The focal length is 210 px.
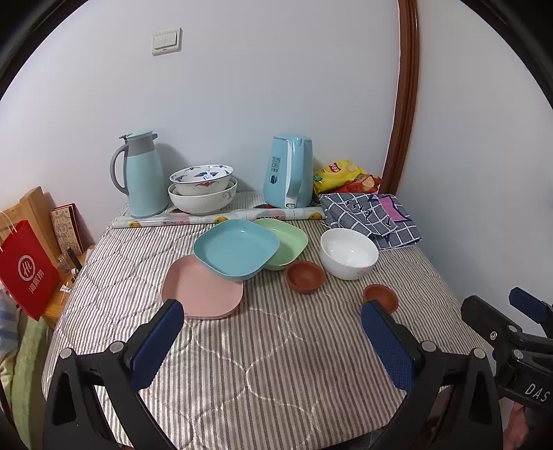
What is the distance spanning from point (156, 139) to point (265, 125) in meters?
0.347

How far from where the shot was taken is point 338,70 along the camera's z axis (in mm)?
495

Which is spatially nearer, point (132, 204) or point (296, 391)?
point (296, 391)

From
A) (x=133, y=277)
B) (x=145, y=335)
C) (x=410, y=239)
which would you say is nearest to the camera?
(x=145, y=335)

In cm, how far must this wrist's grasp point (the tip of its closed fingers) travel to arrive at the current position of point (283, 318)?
22.1

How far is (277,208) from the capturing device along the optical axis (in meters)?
0.598

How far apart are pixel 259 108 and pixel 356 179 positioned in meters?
0.368

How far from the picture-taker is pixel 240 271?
1.182 ft

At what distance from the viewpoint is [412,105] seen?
520mm

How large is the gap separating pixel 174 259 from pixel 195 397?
0.287 meters

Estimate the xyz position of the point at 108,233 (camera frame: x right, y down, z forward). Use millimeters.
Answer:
(-465, -19, 465)

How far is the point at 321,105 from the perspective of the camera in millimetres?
567

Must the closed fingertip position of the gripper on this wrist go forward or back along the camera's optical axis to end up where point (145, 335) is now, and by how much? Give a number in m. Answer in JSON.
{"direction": "back", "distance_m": 0.061}

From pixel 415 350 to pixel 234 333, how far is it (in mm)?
285

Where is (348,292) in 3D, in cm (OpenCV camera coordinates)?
(14.3, 9.9, 37.8)

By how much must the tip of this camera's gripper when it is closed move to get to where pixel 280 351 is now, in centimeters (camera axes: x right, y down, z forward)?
(1.0, 12.9, 15.2)

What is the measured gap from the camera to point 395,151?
65.7 centimetres

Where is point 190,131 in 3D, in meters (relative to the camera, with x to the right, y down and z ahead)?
(-0.252, -0.333, 0.550)

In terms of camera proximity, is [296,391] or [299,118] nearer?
[296,391]

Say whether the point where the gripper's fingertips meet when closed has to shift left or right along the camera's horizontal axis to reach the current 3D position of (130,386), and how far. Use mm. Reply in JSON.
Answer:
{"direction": "left", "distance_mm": 46}

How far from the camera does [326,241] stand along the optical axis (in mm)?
432

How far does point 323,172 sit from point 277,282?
417 mm

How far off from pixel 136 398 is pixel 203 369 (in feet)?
0.835

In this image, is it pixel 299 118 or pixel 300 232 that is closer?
pixel 300 232

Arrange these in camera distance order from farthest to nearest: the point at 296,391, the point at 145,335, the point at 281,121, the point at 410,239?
1. the point at 281,121
2. the point at 410,239
3. the point at 296,391
4. the point at 145,335

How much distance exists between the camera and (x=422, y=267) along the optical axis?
1.478ft

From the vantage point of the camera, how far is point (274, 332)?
1.014 feet
